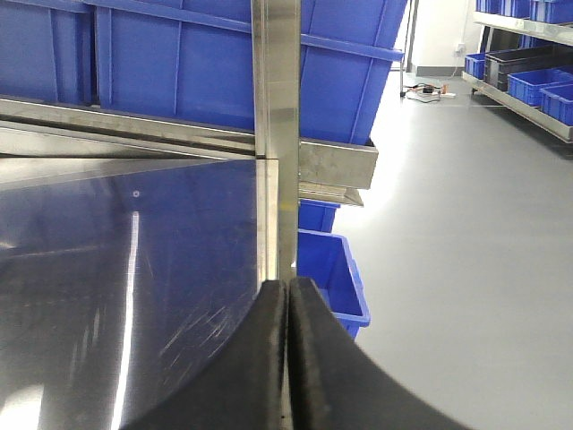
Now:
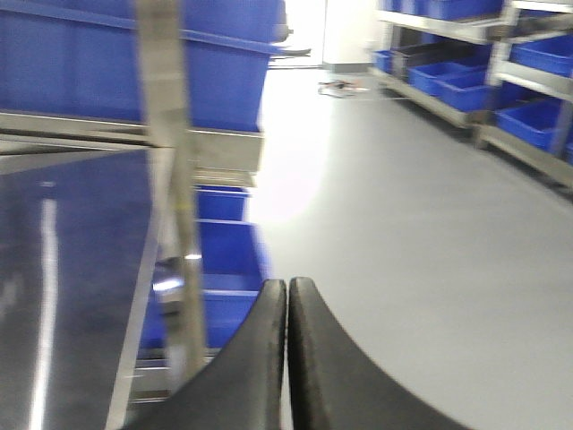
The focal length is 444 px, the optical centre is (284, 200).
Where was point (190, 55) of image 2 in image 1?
[304, 61]
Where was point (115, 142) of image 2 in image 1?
[223, 151]
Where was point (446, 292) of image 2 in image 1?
[549, 330]
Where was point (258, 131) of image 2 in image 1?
[371, 145]
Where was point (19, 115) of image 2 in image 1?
[128, 118]
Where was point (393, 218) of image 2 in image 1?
[486, 238]
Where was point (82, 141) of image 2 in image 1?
[188, 148]
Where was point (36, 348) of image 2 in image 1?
hidden
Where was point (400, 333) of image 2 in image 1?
[496, 372]
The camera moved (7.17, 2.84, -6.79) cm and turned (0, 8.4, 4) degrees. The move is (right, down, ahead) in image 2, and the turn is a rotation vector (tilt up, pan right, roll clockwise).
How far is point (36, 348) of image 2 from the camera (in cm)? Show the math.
Same point in image 1: hidden, so can't triangulate
Depth ≈ 31.6 cm
